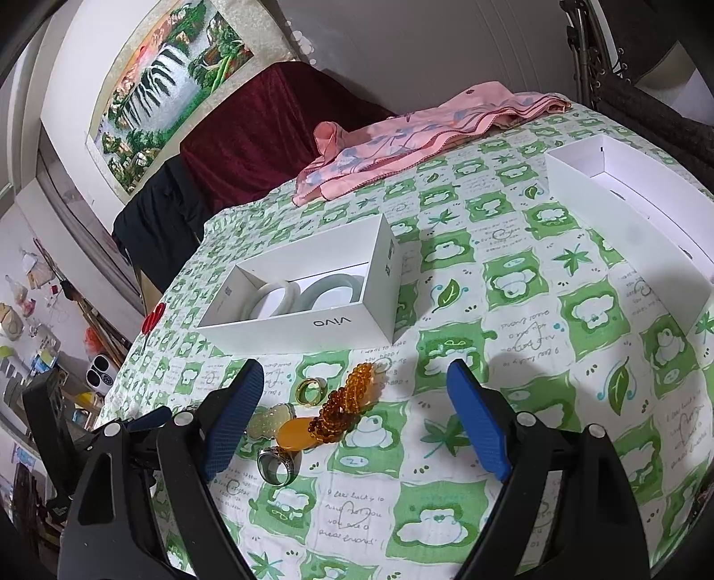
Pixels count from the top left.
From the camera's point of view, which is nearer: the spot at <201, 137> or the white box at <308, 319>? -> the white box at <308, 319>
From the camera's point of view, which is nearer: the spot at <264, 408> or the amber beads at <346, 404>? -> the amber beads at <346, 404>
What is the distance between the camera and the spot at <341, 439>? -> ~14.6cm
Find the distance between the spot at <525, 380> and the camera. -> ~11.7cm
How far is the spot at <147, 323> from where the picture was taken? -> ~49.1cm
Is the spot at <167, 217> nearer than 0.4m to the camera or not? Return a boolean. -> false
